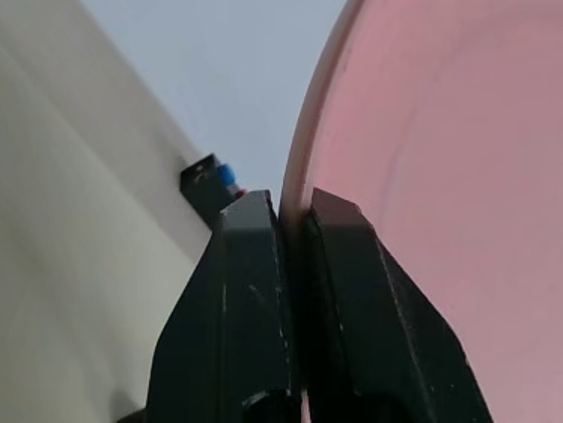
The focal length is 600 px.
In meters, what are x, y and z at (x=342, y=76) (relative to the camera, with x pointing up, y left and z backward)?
(0.020, -0.009, -0.089)

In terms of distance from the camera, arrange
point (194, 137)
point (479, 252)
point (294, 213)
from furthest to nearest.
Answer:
point (194, 137) > point (479, 252) > point (294, 213)

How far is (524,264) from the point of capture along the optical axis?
0.165 m

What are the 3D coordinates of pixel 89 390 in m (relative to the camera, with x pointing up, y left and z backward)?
(-0.090, 0.096, -0.298)

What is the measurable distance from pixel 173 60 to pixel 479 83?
575mm

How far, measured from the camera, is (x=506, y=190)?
15.4 cm

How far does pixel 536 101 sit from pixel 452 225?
4.3cm

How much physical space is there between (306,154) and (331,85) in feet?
0.036

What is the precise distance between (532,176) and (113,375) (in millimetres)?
247

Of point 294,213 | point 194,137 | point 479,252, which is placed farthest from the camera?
point 194,137

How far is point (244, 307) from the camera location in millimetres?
67

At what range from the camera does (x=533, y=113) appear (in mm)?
157

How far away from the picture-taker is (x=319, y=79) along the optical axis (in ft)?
0.294

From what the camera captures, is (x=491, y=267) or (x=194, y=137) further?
(x=194, y=137)

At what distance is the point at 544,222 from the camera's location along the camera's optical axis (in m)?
0.167

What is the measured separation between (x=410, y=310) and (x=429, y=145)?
0.237 ft

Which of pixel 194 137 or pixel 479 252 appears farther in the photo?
pixel 194 137

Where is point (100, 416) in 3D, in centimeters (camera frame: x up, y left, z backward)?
(-10.1, 9.0, -29.6)

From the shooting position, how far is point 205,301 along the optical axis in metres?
0.069

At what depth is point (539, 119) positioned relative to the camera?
0.159 m

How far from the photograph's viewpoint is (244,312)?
0.067 m

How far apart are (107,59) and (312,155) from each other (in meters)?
0.560
